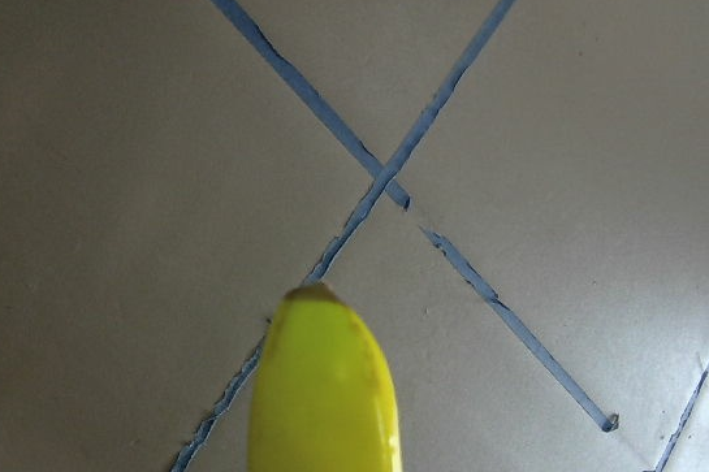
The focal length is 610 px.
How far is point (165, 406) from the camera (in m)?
0.315
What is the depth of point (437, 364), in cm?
40.3
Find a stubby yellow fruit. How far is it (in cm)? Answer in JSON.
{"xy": [324, 454], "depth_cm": 16.3}
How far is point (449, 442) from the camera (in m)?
0.416
